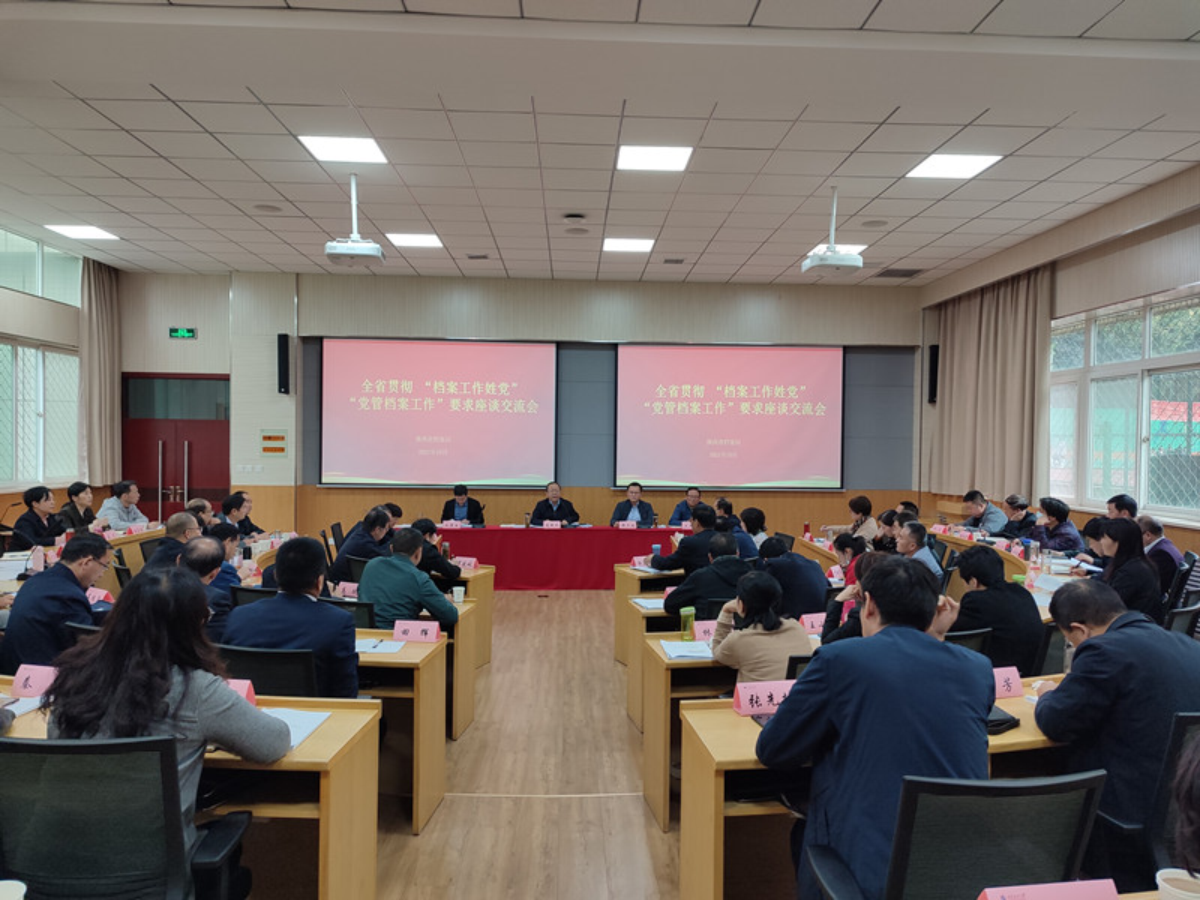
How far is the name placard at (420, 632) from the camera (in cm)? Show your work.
Edges: (392, 631), (440, 631)
True span ~ 23.4 cm
Span in pixels = 440 - 392 = 48 px
Focal length ~ 870 px
Depth = focal length * true span / span in pixels = 870 * 23.4 / 48 = 424.1 cm
